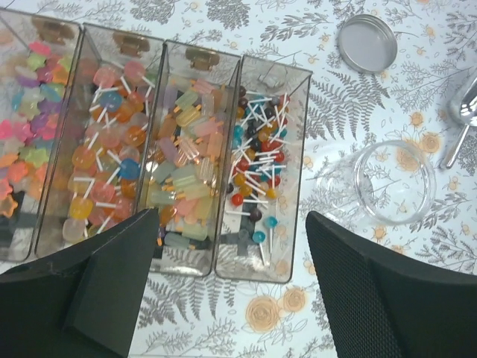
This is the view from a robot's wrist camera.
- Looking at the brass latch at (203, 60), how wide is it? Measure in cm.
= 3.4
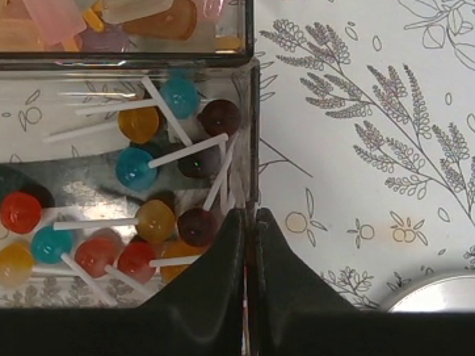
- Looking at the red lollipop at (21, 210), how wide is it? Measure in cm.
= 1.4
